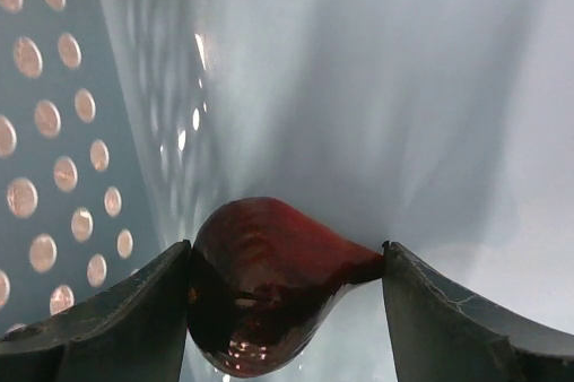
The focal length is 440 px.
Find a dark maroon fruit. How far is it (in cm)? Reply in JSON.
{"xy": [260, 298], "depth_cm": 11.4}
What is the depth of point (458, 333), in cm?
8.1
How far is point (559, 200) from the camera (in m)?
0.137
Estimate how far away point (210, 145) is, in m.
0.146
